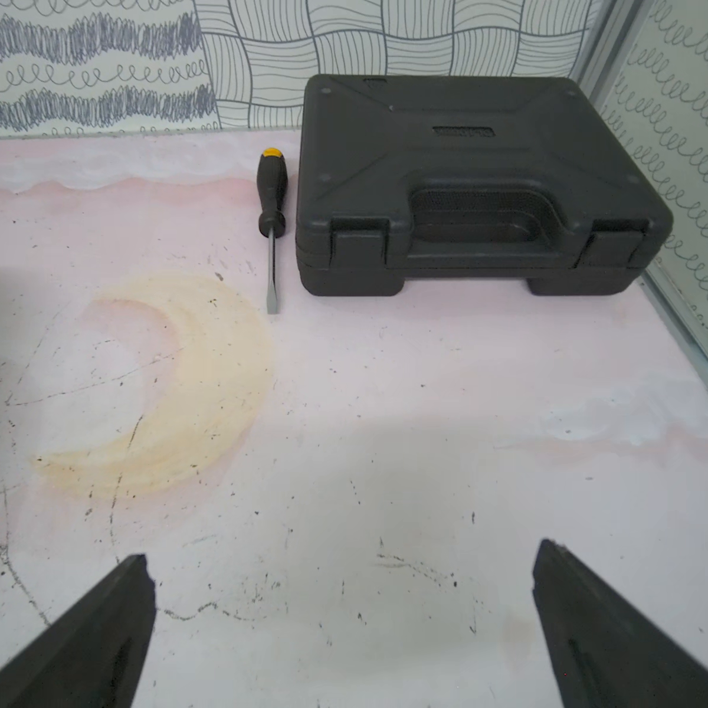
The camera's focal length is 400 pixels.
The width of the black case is 22.2 centimetres.
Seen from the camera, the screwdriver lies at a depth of 30.8 centimetres.
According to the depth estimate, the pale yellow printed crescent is 24.1 centimetres from the camera.
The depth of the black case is 25.0 centimetres.
